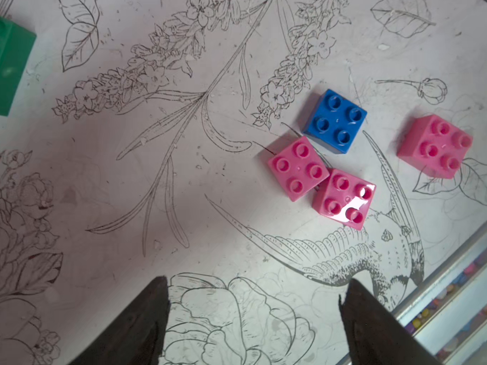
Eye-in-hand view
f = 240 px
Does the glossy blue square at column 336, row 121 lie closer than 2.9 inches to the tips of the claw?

no

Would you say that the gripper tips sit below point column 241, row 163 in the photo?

yes

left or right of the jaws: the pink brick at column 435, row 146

right

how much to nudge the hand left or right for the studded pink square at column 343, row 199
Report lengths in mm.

61 to the right

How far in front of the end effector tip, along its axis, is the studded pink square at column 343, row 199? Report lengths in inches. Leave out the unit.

3.0

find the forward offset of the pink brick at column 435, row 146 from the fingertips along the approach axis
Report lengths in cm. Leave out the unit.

8.5

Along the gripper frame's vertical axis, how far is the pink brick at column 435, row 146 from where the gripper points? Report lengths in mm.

20 up

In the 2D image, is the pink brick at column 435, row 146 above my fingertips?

yes

